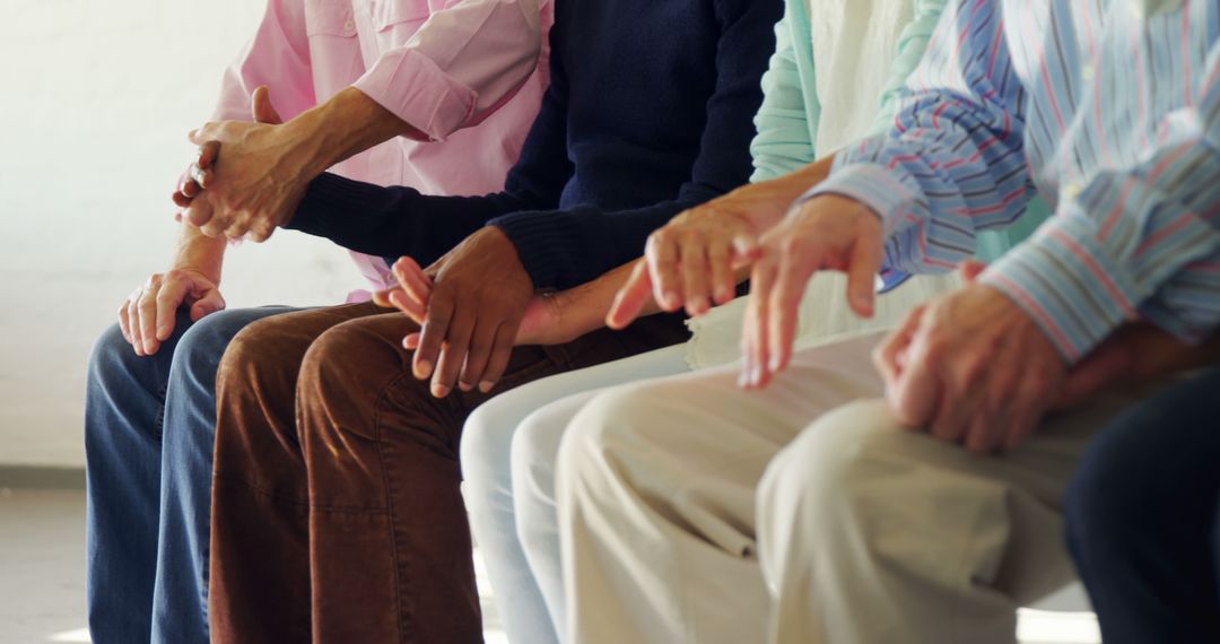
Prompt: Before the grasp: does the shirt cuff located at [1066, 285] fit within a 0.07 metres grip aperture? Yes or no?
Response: No

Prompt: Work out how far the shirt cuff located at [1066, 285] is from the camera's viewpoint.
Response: ~151.7 centimetres

